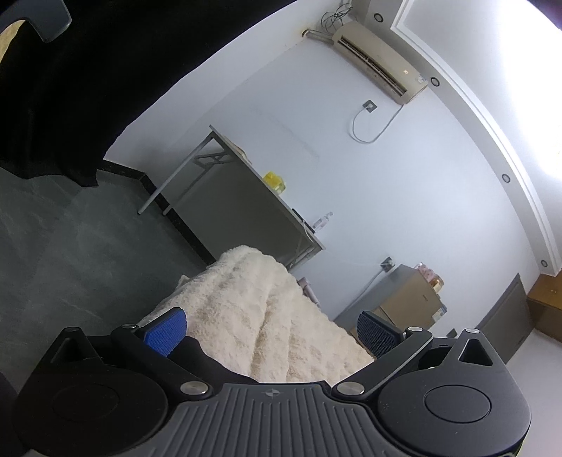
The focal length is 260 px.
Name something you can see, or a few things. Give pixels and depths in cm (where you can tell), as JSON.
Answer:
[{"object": "black curtain", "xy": [70, 88]}, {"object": "blanket", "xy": [253, 299], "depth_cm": 54.0}, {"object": "grey folding table", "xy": [245, 175]}]

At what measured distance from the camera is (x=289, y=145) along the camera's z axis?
70.12 inches

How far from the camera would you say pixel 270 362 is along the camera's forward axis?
407mm

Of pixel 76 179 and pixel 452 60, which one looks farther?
pixel 452 60

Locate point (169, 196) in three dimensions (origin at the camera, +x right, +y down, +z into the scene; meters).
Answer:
(-0.768, -0.417, 1.869)

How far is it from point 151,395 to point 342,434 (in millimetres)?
46

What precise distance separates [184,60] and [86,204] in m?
0.882

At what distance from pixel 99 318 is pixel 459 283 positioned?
2364 mm

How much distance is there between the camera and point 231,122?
180.5 centimetres

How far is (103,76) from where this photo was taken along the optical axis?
0.792 m

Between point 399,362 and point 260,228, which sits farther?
point 260,228

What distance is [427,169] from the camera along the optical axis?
1.704 metres

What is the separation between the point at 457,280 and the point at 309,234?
1.410 metres

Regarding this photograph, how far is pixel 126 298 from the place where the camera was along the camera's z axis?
94.3cm

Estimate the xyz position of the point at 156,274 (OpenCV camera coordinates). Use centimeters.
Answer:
(-58.2, 11.6, 125.4)

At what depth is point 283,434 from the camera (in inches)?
1.80

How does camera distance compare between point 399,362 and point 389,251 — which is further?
point 389,251

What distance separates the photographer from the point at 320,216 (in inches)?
70.92
